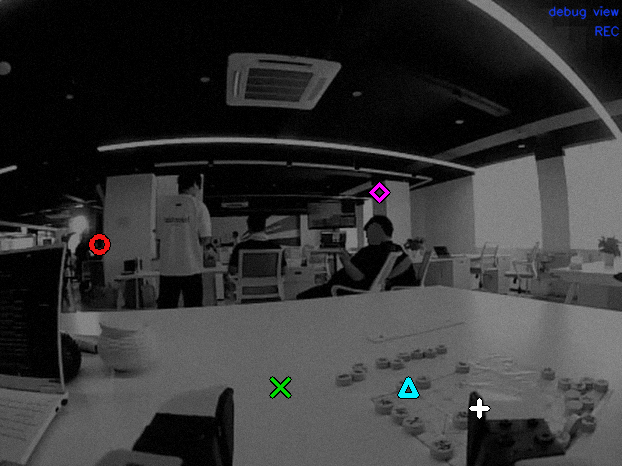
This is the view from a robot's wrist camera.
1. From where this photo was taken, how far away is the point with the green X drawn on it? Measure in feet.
1.4
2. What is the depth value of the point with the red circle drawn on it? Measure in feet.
14.5
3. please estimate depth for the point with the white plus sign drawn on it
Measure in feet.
0.3
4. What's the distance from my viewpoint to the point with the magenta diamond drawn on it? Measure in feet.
20.0
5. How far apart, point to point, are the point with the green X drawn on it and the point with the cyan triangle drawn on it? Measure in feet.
0.7
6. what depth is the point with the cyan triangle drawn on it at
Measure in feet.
1.2
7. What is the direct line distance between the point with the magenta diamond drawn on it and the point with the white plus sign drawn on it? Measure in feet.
20.5
